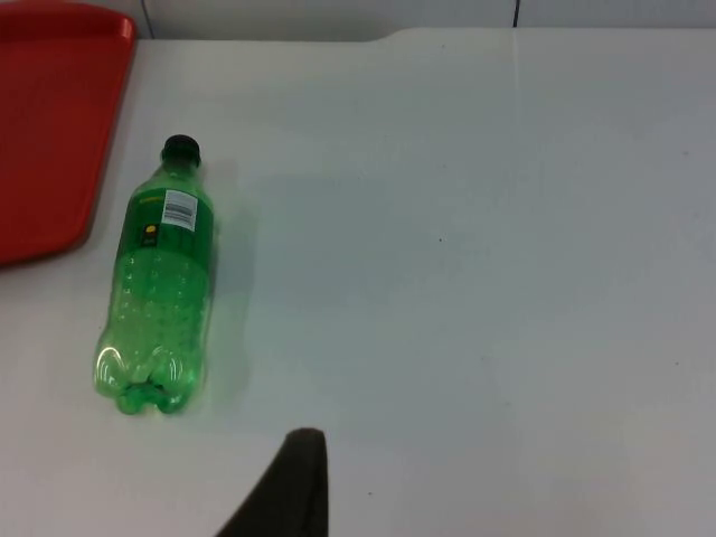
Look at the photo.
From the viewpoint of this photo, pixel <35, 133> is 64 centimeters away.
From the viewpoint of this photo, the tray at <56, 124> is 64 centimeters away.
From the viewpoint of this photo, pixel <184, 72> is 70 centimeters away.
